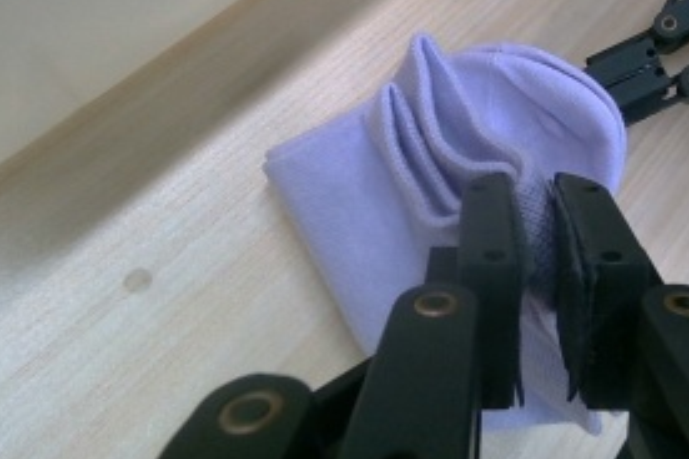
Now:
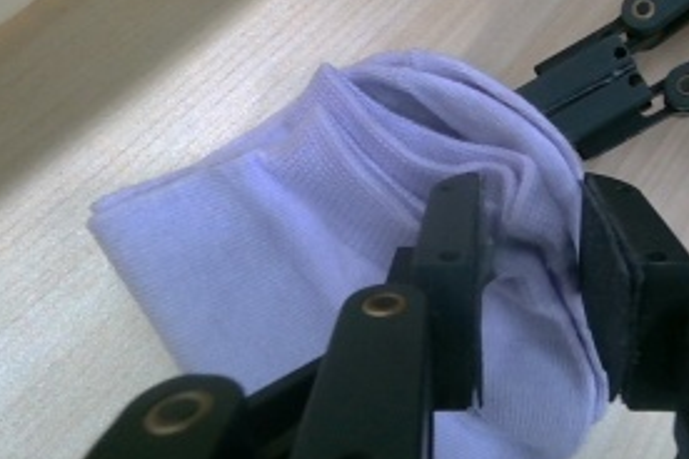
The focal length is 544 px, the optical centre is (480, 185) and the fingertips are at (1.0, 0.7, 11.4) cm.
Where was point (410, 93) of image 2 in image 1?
[502, 71]
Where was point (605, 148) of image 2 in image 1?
[637, 119]
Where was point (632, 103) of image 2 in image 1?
[657, 87]
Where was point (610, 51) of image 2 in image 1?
[643, 51]
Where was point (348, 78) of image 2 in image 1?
[448, 62]
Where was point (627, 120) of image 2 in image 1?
[653, 101]
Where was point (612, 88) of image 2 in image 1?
[643, 76]
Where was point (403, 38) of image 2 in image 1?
[488, 35]
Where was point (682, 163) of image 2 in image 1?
[686, 144]
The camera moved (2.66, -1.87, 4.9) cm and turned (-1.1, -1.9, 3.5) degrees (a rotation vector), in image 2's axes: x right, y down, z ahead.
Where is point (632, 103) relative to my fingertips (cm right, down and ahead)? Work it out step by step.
Match in image 1: (657, 87)
Lens distortion: small
Corrected for the turn = (657, 87) rotated by (1.1, 1.9, -3.5) degrees = (671, 64)
Parallax in x = 671 - 632 = 39 px
Pixels from centre = 671 - 480 = 191 px
Depth = (focal length * move right - pixels from centre * move ahead) / parallax = (544 * 2.66 - 191 * 4.9) / 39 = (1447.04 - 935.9) / 39 = 511.14 / 39 = 13.1 cm
Right of the camera = (x - centre x) * depth / focal length = (632 - 480) * 13.1 / 544 = 3.7 cm
Down from the camera = (y - centre y) * depth / focal length = (103 - 185) * 13.1 / 544 = -2.0 cm
Offset = (right, down, depth) - fingertips = (3.7, -2.0, 13.1) - (1.0, 0.7, 11.4) = (2.7, -2.7, 1.7) cm
Between the fingers? no
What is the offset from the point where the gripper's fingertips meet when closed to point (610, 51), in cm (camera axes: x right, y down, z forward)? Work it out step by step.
Match in image 1: (643, 51)
Lens distortion: small
Corrected for the turn = (643, 51) rotated by (1.1, 1.9, -3.5) degrees = (655, 28)
Parallax in x = 655 - 610 = 45 px
Pixels from centre = 655 - 480 = 175 px
Depth = (focal length * move right - pixels from centre * move ahead) / parallax = (544 * 2.66 - 175 * 4.9) / 45 = (1447.04 - 857.5) / 45 = 589.54 / 45 = 13.1 cm
Right of the camera = (x - centre x) * depth / focal length = (610 - 480) * 13.1 / 544 = 3.1 cm
Down from the camera = (y - centre y) * depth / focal length = (51 - 185) * 13.1 / 544 = -3.2 cm
Offset = (right, down, depth) - fingertips = (3.1, -3.2, 13.1) - (1.0, 0.7, 11.4) = (2.1, -3.9, 1.7) cm
Between the fingers? no
